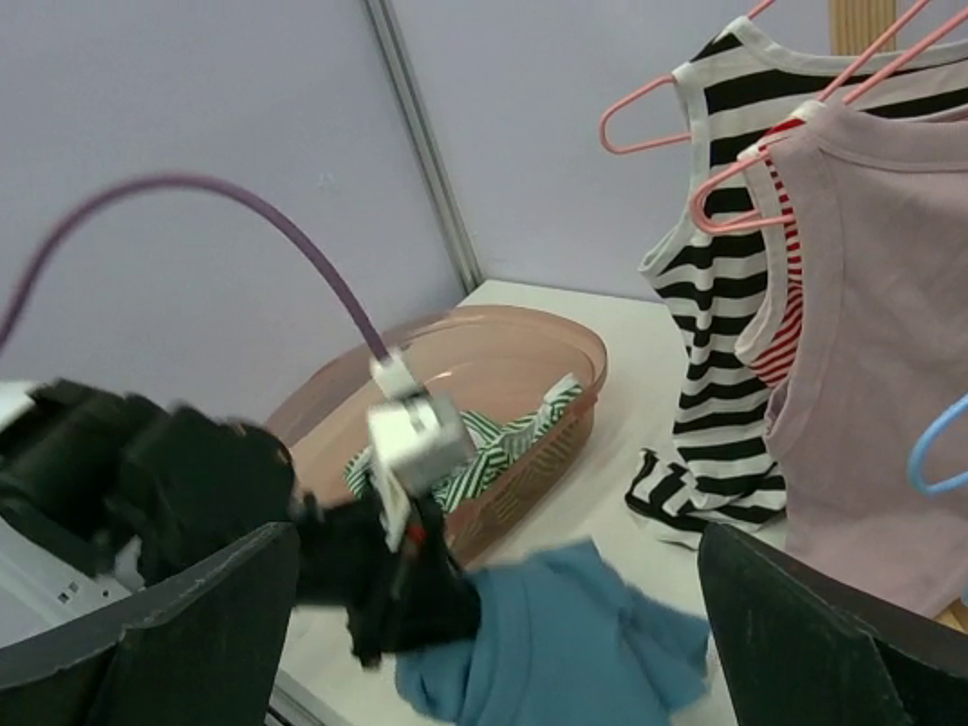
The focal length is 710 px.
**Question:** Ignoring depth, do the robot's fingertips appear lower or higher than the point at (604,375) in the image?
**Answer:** Lower.

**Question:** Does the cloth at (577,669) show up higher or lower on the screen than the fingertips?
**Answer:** Lower.

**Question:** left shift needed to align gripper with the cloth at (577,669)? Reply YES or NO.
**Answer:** NO.

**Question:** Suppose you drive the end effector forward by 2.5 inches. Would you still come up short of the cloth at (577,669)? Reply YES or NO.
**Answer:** YES.

